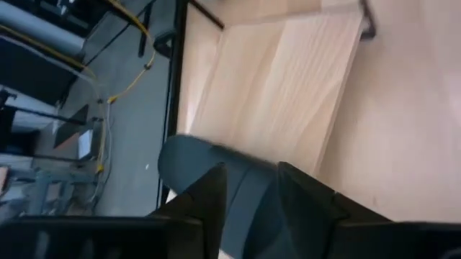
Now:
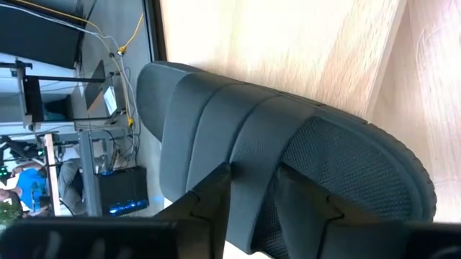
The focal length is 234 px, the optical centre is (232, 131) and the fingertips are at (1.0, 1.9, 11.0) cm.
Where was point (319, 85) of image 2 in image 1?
[292, 155]
